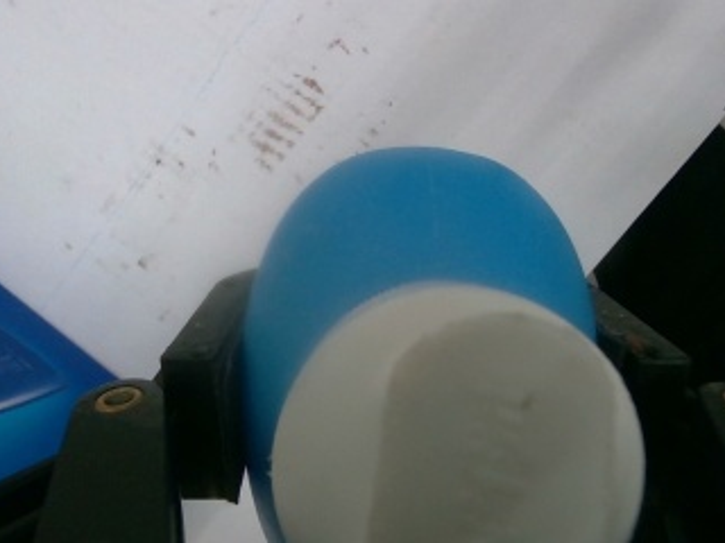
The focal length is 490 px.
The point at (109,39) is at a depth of 13.7 inches.
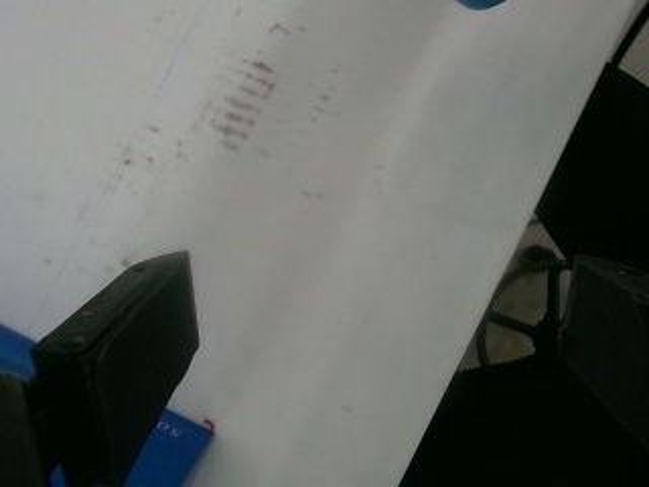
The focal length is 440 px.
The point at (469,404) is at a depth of 18.5 inches.
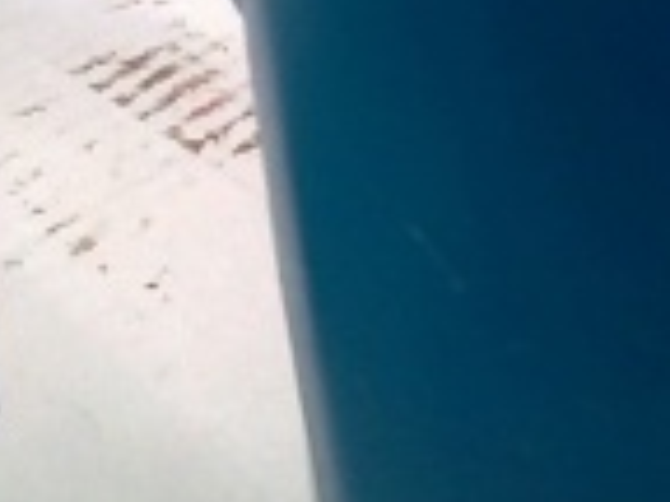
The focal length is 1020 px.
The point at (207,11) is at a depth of 12.2 inches.
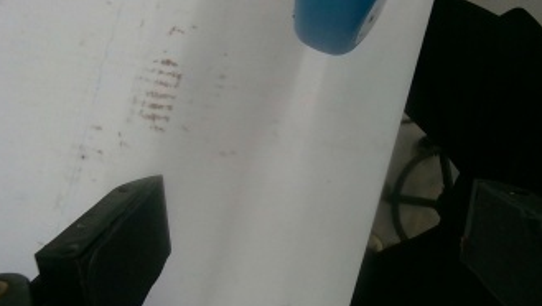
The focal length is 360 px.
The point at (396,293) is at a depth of 18.6 inches.
